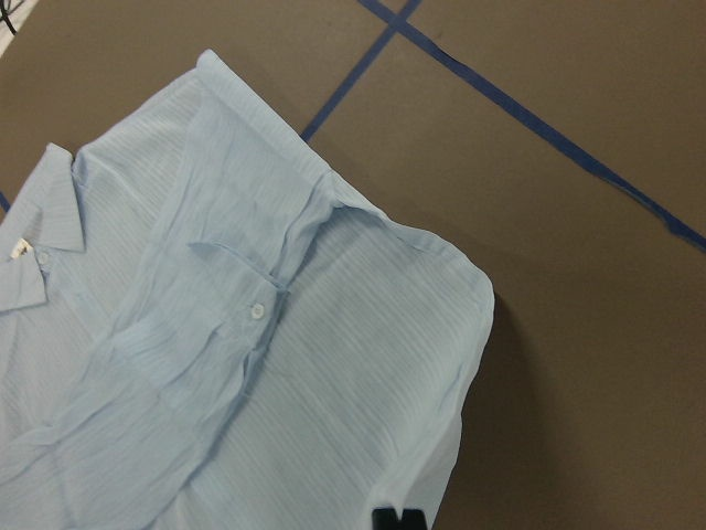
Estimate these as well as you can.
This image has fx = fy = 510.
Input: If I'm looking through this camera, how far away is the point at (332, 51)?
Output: 43.2 cm.
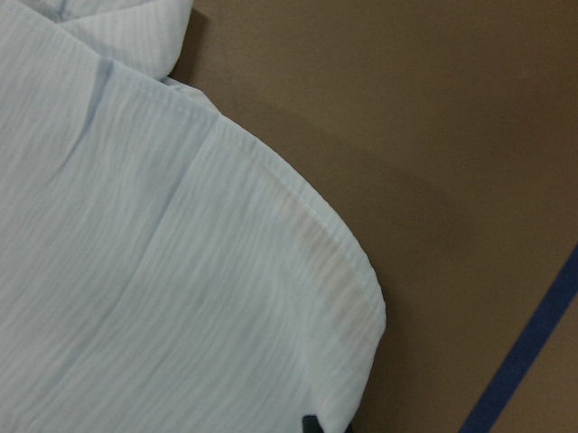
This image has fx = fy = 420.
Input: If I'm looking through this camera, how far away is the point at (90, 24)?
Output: 20.2 cm.
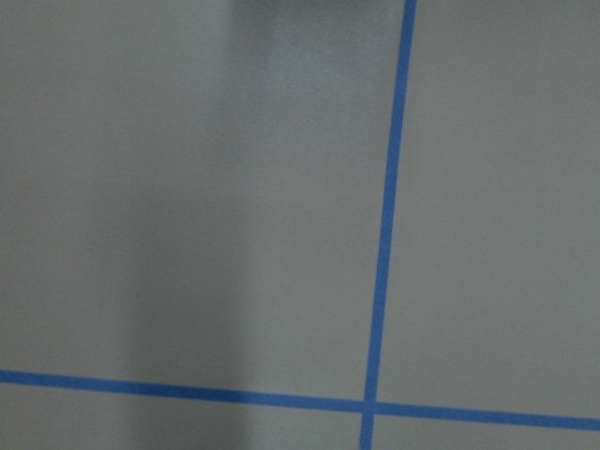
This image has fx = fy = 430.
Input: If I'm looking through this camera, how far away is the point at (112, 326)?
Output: 34.1 cm.
